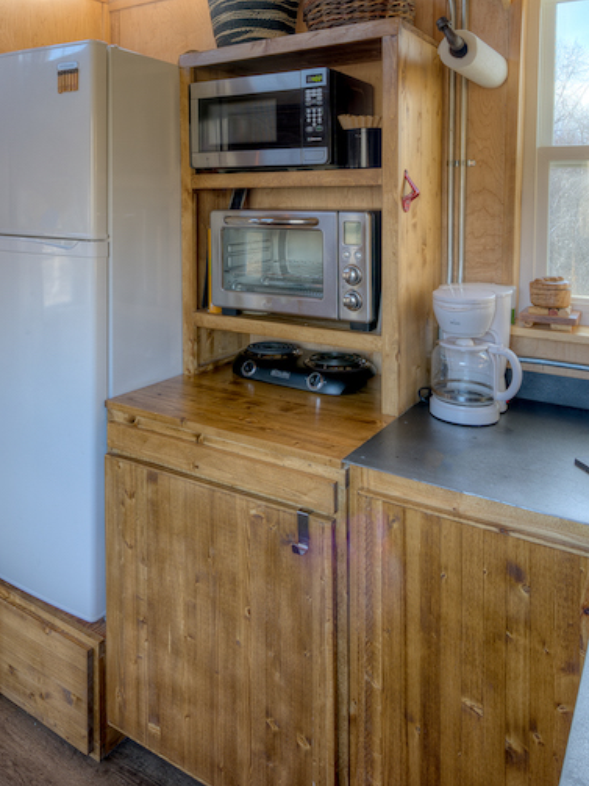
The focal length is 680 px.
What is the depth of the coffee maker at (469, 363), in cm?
171.3
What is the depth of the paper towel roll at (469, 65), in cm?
176.6
